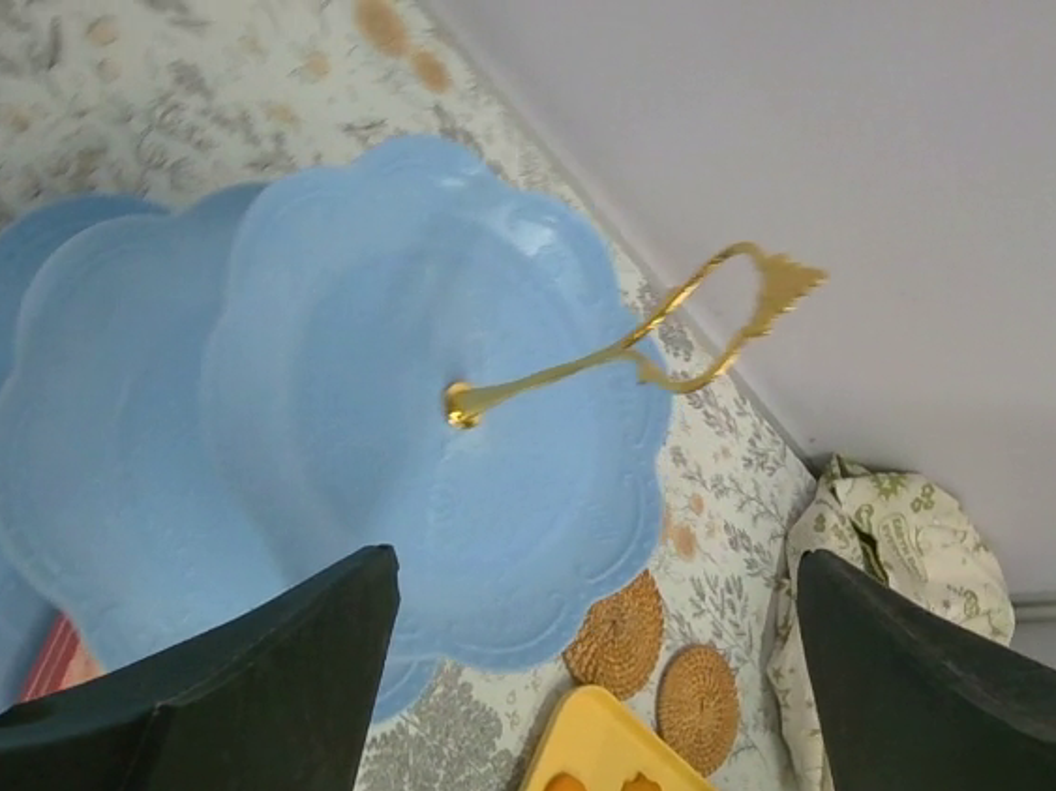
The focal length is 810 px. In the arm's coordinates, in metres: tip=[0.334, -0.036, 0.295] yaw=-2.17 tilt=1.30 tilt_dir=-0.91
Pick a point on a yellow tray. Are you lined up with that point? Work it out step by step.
Yellow tray: at (603, 748)
Spot straight below the gripper: (99, 636)
Error right in the image ≈ 0.313 m
Error up in the image ≈ -0.056 m
Image right, in the arm's axes = (cos(yaw), sin(yaw)) = (cos(-2.17), sin(-2.17)) = (-0.564, -0.826)
Image up, in the arm's axes = (-sin(yaw), cos(yaw)) = (0.826, -0.564)
Move = error right * image right + error up * image up = 0.313 * (-0.564, -0.826) + (-0.056) * (0.826, -0.564) = (-0.223, -0.227) m
New position = tip + move = (0.334, -0.036) + (-0.223, -0.227) = (0.111, -0.263) m
Distance to move = sqrt((-0.223)^2 + (-0.227)^2) = 0.318 m
Lined up (within 0.02 m)? 0.318 >= 0.02, so no
